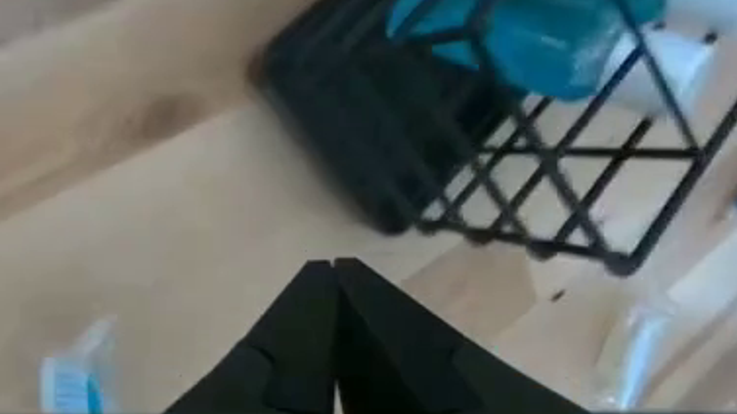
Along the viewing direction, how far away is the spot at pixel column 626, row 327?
0.320 metres

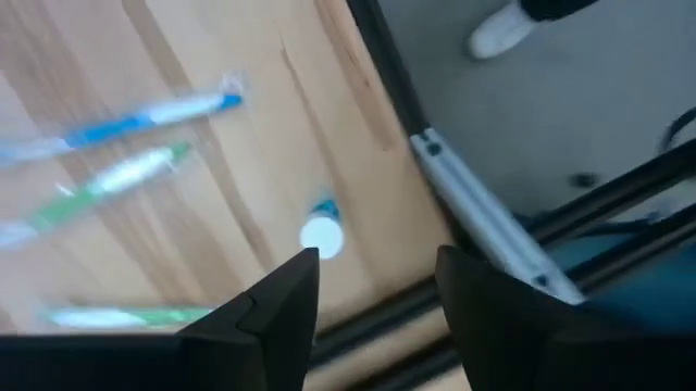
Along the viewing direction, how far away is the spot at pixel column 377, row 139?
0.269 metres

